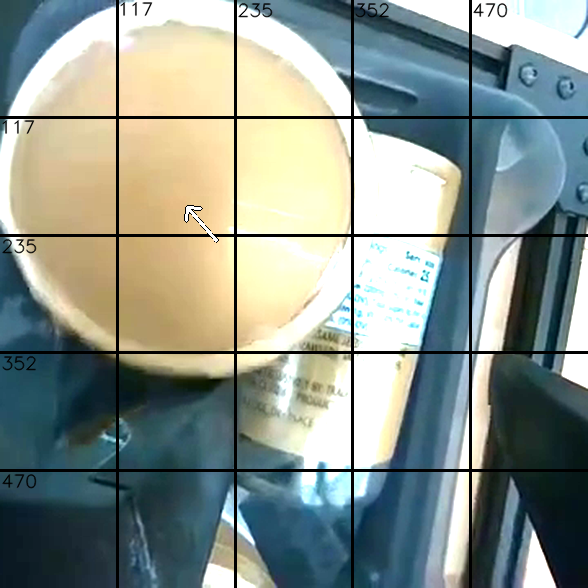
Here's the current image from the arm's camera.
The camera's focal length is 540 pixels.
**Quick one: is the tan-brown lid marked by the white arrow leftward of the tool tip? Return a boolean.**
true

